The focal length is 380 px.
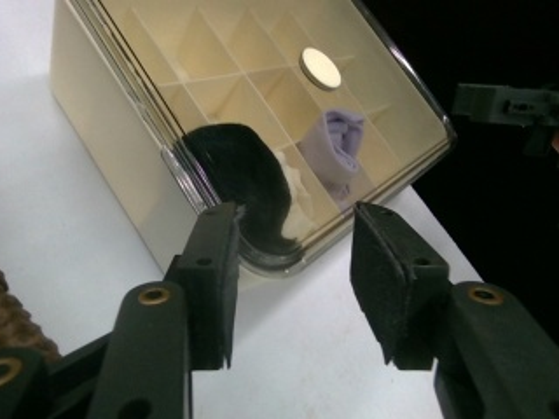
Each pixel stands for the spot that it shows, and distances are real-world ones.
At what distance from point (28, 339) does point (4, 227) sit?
14.5 centimetres

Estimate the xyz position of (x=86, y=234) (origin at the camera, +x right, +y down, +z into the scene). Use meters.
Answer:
(-0.107, 0.014, 0.205)

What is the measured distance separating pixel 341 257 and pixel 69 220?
20.6 centimetres

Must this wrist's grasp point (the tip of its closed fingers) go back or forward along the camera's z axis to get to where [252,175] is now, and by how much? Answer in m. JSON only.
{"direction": "forward", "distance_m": 0.084}

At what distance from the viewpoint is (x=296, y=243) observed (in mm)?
208

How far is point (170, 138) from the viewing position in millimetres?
168

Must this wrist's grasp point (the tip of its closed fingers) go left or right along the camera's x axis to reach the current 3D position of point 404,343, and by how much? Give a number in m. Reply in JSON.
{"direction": "right", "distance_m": 0.021}

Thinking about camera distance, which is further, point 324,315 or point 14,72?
point 324,315

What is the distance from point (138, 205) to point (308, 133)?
125 millimetres

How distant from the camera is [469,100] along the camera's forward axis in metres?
0.279

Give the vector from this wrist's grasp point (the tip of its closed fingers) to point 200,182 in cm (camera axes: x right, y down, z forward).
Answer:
(-3.9, -1.9, 5.2)

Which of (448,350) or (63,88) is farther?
(63,88)

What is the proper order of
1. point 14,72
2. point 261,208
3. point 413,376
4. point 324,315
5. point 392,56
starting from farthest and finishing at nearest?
point 392,56
point 413,376
point 324,315
point 14,72
point 261,208

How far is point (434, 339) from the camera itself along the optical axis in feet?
0.238

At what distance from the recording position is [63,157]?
216 millimetres

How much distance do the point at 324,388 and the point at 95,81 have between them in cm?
23.0

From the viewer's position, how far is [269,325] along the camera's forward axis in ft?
0.815

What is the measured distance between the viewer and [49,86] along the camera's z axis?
22.9 centimetres

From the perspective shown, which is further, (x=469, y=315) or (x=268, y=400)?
(x=268, y=400)

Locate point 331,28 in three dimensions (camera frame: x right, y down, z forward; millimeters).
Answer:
(53, -186, 391)

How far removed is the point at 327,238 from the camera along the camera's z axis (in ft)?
0.640

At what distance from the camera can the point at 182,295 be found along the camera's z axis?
71 millimetres

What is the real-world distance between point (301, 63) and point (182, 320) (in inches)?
8.96

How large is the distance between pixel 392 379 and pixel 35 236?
26.2 centimetres

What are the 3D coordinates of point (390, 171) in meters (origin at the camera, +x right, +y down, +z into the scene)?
(0.102, -0.035, 0.355)

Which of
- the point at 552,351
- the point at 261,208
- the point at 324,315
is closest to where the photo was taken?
the point at 552,351

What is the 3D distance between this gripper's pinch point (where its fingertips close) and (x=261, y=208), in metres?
0.082
